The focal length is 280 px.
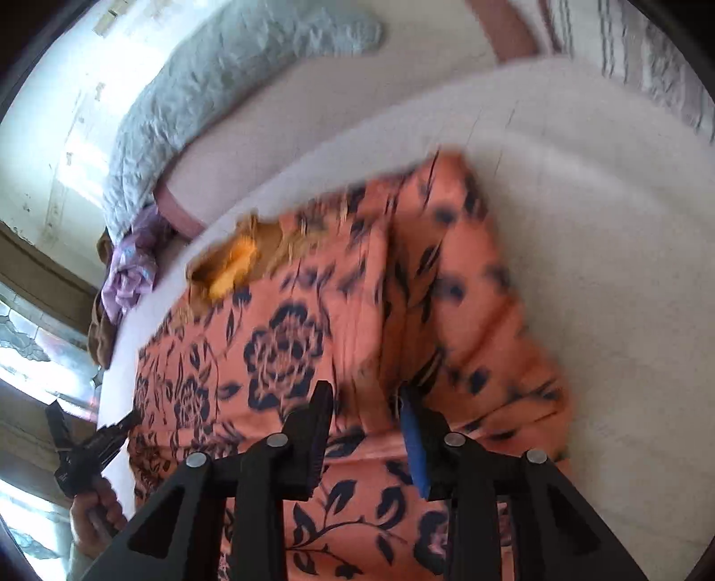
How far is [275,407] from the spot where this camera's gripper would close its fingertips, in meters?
0.05

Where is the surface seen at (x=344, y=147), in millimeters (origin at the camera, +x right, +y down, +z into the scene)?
(-20, -175, 269)

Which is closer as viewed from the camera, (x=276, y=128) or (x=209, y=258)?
(x=209, y=258)

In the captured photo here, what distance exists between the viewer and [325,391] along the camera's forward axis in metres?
0.11

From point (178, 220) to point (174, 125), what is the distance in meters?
0.20

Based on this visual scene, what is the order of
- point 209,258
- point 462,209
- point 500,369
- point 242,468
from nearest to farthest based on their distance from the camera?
point 242,468 → point 500,369 → point 462,209 → point 209,258

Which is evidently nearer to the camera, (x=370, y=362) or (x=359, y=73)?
(x=370, y=362)

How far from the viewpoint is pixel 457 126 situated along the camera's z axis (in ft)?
0.63

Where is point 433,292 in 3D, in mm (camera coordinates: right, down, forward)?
(32, -6, 122)

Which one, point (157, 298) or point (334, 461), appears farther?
point (157, 298)

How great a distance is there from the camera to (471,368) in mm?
101

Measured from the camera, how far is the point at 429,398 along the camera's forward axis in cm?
10.5

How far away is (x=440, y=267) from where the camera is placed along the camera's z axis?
0.12m

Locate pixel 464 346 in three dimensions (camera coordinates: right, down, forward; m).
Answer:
(0.042, 0.017, 0.106)

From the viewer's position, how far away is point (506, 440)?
8.2 centimetres

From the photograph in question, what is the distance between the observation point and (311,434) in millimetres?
82

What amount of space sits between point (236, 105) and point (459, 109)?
0.30 metres

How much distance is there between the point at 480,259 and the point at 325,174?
0.20m

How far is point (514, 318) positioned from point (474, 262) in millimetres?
32

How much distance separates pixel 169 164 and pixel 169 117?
10.0 cm

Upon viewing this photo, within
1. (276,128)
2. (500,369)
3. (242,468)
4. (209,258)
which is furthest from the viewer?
(276,128)

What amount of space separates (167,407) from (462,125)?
14.93 inches

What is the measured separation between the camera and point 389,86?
27.9 centimetres

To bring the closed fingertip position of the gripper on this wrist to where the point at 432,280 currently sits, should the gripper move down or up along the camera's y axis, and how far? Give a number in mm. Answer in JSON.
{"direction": "up", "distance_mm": 48}

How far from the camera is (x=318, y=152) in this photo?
303 mm

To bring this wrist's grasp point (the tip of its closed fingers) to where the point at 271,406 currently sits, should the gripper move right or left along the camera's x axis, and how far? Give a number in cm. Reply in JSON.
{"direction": "left", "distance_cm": 5.2}

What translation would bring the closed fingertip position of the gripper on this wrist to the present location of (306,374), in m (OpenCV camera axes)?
(-0.030, -0.001, 0.005)
